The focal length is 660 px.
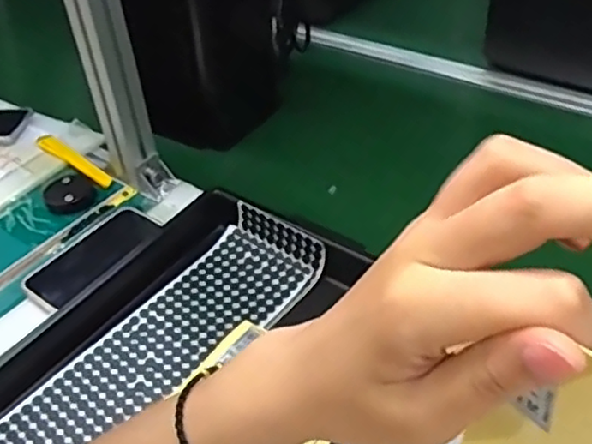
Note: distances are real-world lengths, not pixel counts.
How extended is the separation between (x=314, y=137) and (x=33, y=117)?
40.9 cm

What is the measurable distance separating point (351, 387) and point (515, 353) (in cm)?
5.7

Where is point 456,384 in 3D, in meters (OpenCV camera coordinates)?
(0.045, 0.045, 0.184)

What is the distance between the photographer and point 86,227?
0.749 meters

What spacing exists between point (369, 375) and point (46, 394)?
1.434 feet

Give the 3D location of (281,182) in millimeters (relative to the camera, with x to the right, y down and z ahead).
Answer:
(-18, -48, 799)

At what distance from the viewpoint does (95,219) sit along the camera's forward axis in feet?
2.506

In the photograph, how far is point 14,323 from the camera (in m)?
0.657

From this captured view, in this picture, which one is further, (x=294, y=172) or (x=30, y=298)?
(x=294, y=172)

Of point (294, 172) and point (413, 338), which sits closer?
point (413, 338)

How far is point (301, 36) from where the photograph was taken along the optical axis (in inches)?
33.14

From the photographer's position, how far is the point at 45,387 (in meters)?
0.556

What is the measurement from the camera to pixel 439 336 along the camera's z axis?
0.182 metres

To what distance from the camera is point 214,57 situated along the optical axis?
82.3cm

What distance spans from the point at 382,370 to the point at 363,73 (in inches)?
24.52

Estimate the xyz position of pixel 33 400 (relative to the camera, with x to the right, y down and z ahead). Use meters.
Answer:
(-0.223, 0.152, 0.548)

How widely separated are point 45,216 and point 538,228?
70.5 centimetres

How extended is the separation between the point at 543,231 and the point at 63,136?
32.08 inches

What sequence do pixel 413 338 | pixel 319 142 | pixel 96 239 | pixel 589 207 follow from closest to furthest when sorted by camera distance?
pixel 589 207 < pixel 413 338 < pixel 96 239 < pixel 319 142

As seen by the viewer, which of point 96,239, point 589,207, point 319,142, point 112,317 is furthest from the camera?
point 319,142

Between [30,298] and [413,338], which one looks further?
[30,298]

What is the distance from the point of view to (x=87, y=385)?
567 mm

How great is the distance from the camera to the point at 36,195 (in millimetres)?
792
